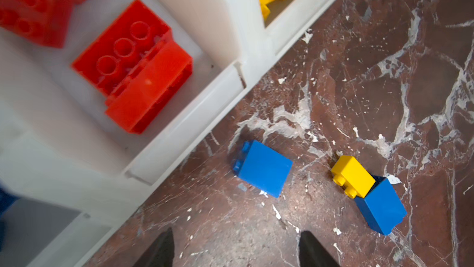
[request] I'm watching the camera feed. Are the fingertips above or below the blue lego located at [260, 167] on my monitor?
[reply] below
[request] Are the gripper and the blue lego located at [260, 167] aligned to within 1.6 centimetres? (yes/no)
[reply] no
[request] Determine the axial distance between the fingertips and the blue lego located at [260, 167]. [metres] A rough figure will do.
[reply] 0.07 metres
